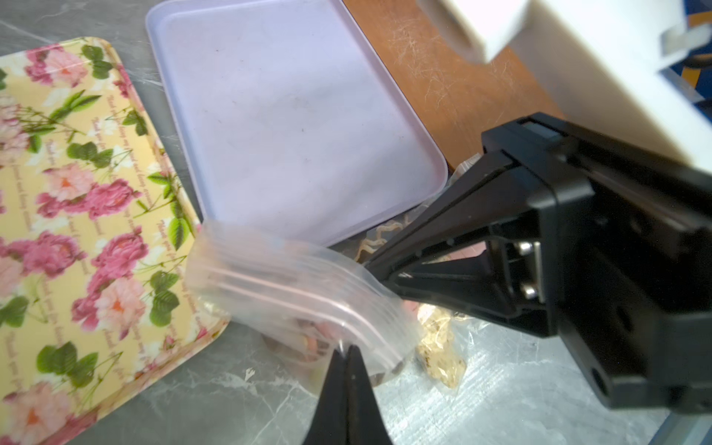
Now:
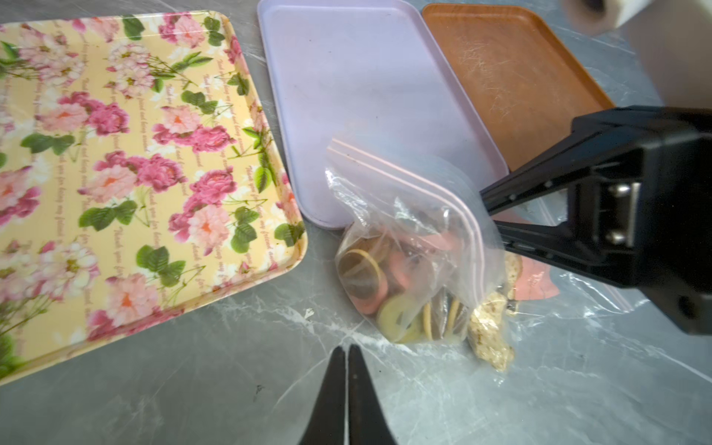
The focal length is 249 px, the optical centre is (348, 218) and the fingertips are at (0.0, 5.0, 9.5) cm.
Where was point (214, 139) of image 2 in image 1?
[115, 197]
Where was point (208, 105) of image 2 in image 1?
[102, 157]
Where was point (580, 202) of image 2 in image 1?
[491, 246]
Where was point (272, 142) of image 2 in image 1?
[180, 189]
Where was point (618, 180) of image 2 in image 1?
[519, 239]
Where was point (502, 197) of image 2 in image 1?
[407, 255]
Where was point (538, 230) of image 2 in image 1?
[457, 271]
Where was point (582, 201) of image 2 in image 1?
[492, 247]
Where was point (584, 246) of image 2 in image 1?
[502, 294]
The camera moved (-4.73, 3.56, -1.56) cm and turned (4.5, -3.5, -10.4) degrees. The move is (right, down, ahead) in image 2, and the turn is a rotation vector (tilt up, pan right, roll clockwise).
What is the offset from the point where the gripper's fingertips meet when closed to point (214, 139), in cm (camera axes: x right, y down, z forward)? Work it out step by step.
Match in image 1: (115, 197)
Lens distortion: small
Corrected for the turn = (115, 197) rotated by (-4.5, 3.5, 10.4) degrees = (149, 179)
Disparity in x = 149 - 214 = -65 px
Pixels from centre = 149 - 348 = -199 px
Depth = (focal length × move right - pixels from centre × move ahead) / disparity = (249 × (-4.73) - (-199) × (-1.56)) / (-65) = (-1177.77 - 310.44) / (-65) = -1488.21 / (-65) = 22.9 cm
Right of the camera ≈ -12.2 cm
Down from the camera ≈ -6.8 cm
From the fingertips = (right, down, depth) - fingertips = (-12.2, -6.8, 22.9) - (0.0, 5.0, 9.5) = (-12.2, -11.8, 13.4) cm
Between the fingers? no
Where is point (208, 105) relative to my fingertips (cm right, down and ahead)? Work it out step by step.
Match in image 1: (102, 157)
Lens distortion: small
Corrected for the turn = (102, 157) rotated by (-4.5, 3.5, 10.4) degrees = (147, 141)
Disparity in x = 147 - 208 = -61 px
Pixels from centre = 147 - 348 = -201 px
Depth = (focal length × move right - pixels from centre × move ahead) / disparity = (249 × (-4.73) - (-201) × (-1.56)) / (-61) = (-1177.77 - 313.56) / (-61) = -1491.33 / (-61) = 24.4 cm
Right of the camera ≈ -13.7 cm
Down from the camera ≈ -10.4 cm
From the fingertips = (right, down, depth) - fingertips = (-13.7, -10.4, 24.4) - (0.0, 5.0, 9.5) = (-13.7, -15.4, 14.9) cm
Between the fingers? no
